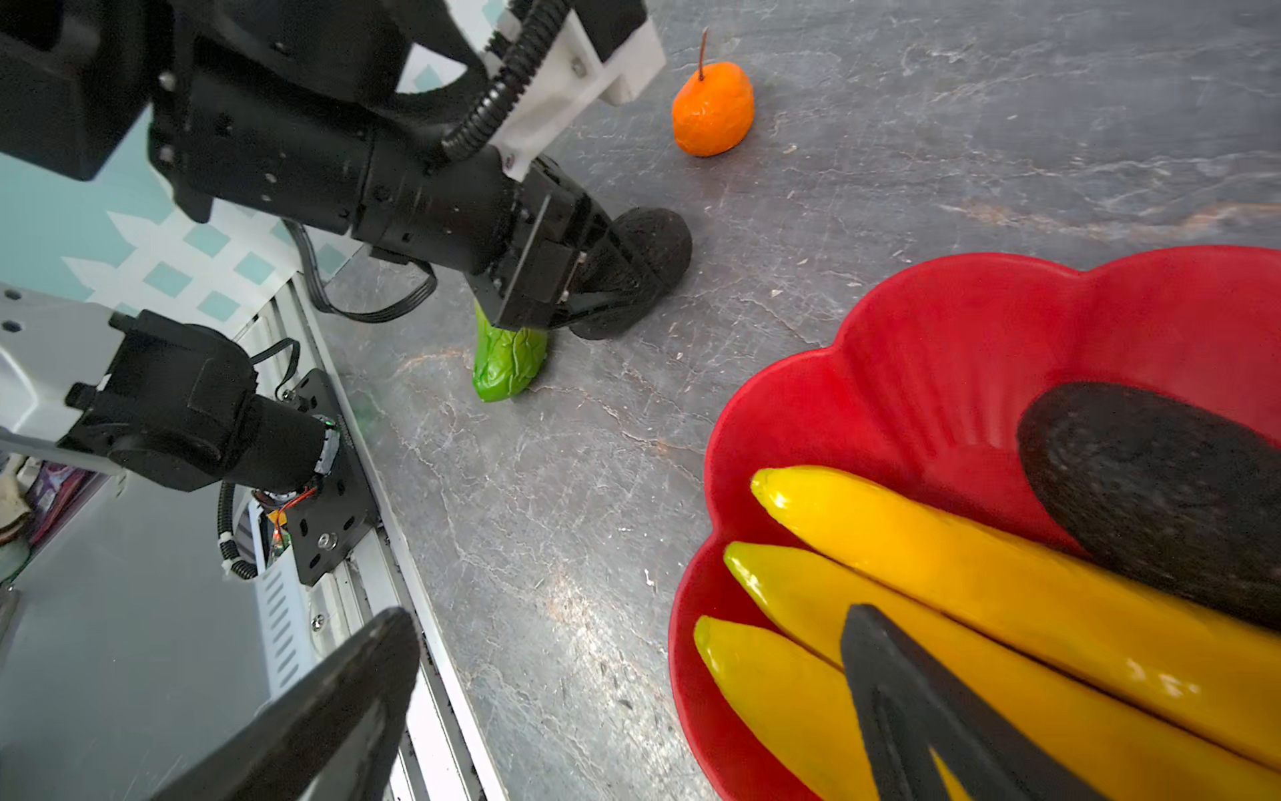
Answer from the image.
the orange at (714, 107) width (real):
2.2 in
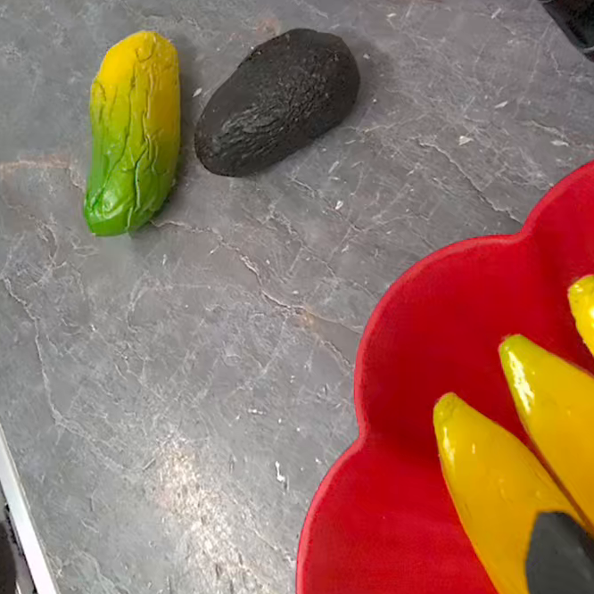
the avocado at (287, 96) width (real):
2.0 in
